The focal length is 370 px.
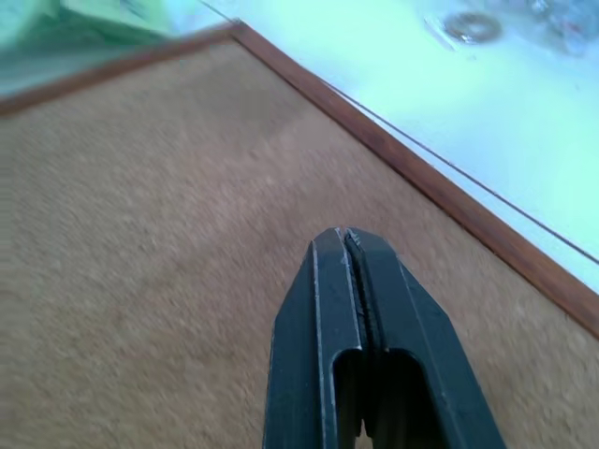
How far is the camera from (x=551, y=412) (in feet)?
0.438

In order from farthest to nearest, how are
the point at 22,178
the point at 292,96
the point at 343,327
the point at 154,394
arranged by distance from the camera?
1. the point at 292,96
2. the point at 22,178
3. the point at 154,394
4. the point at 343,327

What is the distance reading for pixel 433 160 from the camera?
0.214 meters

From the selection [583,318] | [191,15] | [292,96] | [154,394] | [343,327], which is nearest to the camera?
[343,327]

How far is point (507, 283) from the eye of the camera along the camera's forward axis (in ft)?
0.541

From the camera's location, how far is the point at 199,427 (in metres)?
0.128

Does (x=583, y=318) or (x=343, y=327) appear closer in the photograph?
(x=343, y=327)

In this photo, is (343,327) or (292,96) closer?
(343,327)

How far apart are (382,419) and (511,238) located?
14.9 centimetres

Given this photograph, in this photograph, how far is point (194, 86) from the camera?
244 millimetres

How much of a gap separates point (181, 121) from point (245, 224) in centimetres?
8.9

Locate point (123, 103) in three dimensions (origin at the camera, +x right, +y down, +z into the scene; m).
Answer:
(-0.108, -0.076, 0.231)

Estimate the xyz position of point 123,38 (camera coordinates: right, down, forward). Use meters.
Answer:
(-0.125, -0.135, 0.265)

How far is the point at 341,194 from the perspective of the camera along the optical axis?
0.193 m

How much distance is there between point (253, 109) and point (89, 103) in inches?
4.08

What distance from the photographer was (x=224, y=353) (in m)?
0.143

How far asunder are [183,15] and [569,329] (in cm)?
32.6

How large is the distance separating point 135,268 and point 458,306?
14.2 centimetres

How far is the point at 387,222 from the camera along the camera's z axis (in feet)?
0.602

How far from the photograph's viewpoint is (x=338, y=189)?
19.5 cm

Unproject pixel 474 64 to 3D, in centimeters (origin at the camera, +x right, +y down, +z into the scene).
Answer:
(14.0, -12.4, 28.3)

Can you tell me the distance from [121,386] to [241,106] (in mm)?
171

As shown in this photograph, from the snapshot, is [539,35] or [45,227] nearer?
[45,227]
